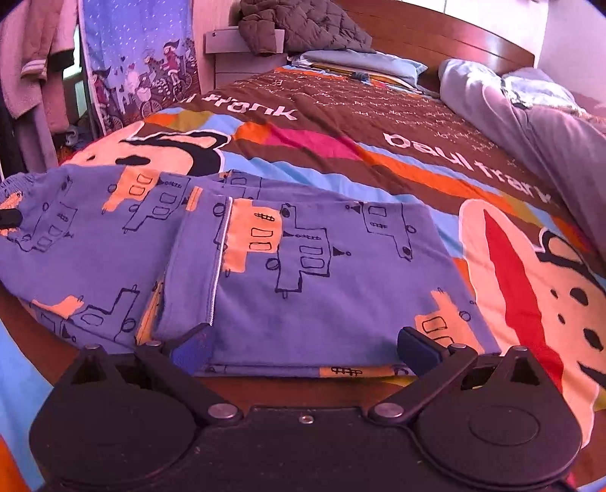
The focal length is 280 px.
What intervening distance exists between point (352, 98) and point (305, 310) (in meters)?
0.752

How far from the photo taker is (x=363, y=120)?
0.544 m

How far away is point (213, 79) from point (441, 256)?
62.02 inches

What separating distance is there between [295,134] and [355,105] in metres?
0.323

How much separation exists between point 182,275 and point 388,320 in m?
0.133

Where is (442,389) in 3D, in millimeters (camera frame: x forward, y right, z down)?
(63, 36, 34)

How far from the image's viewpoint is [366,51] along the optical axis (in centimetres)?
120.6

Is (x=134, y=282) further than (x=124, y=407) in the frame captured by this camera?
Yes

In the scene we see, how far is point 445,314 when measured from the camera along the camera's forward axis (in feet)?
0.577

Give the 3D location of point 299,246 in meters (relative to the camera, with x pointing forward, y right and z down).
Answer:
(0.212, -0.006, -0.010)

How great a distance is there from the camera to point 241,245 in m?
0.200

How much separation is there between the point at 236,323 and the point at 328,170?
0.242 m

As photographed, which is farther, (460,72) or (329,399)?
(460,72)

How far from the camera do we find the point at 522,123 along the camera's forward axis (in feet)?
1.740

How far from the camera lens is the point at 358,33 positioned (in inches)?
47.43

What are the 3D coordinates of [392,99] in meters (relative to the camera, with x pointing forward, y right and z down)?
(0.823, 0.291, -0.550)

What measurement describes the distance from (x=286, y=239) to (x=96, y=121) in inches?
36.46

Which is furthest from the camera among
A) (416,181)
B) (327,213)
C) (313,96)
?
(313,96)

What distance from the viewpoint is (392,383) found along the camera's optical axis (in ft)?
0.447

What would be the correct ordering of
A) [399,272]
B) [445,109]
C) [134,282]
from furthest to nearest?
1. [445,109]
2. [399,272]
3. [134,282]

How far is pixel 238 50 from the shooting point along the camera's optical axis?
1075 mm

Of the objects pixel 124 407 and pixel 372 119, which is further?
pixel 372 119

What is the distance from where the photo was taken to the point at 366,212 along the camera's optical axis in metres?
0.250
